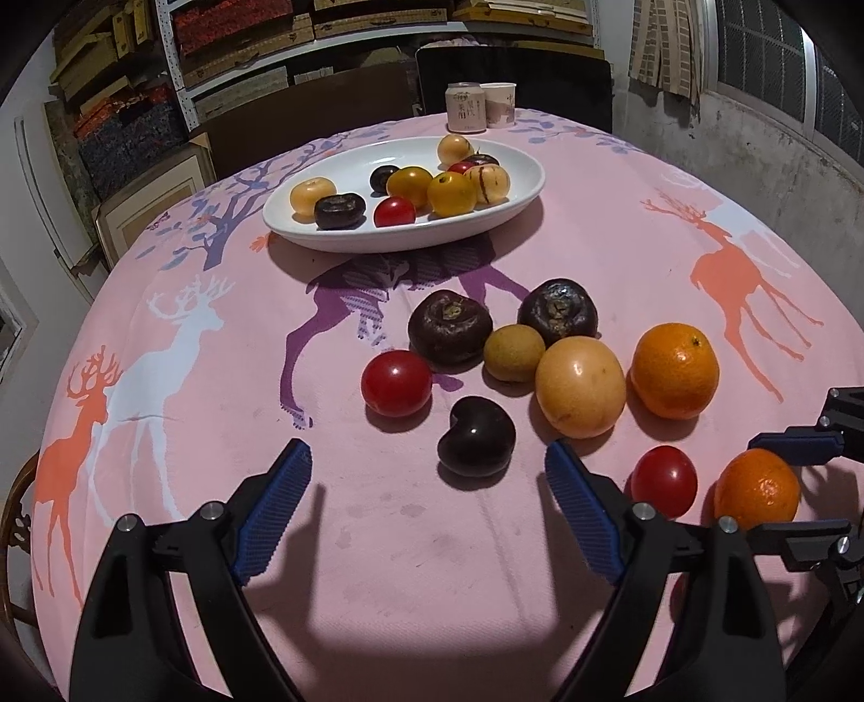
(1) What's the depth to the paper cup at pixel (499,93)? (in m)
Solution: 0.421 m
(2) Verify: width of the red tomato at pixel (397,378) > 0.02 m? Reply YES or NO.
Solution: YES
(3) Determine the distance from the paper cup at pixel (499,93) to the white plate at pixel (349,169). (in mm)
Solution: 320 mm
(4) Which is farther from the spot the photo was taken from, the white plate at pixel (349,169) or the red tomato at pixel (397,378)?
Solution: the white plate
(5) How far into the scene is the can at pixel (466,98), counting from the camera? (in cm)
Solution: 41.0 cm
